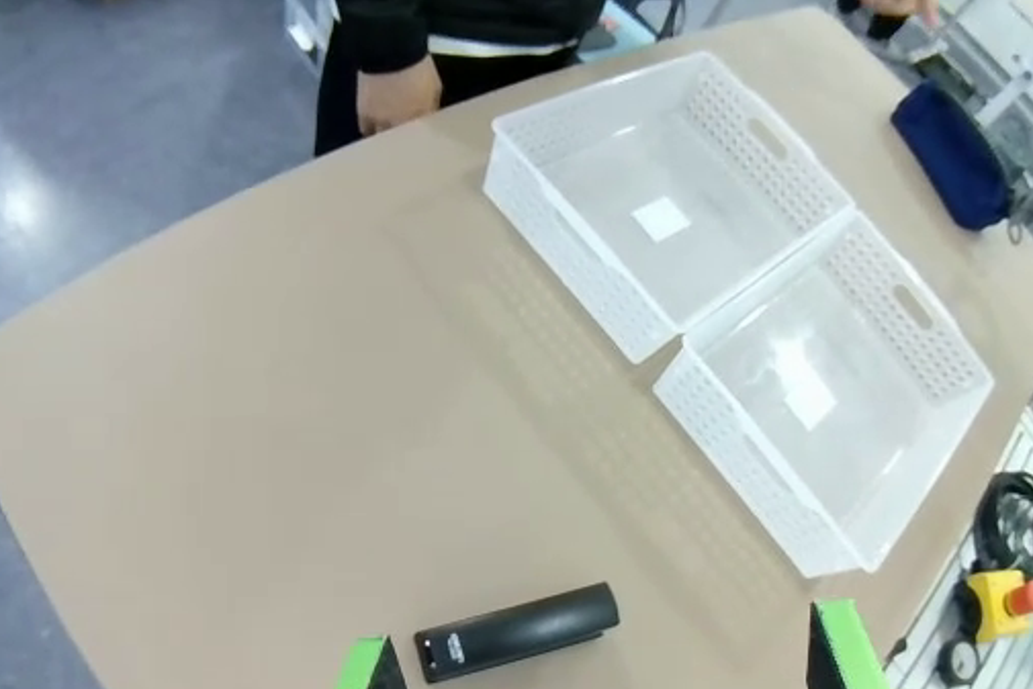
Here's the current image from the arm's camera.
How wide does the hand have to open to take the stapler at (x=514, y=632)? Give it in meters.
0.030 m

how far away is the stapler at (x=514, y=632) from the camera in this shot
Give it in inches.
16.3 in

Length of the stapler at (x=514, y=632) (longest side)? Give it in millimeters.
121 mm

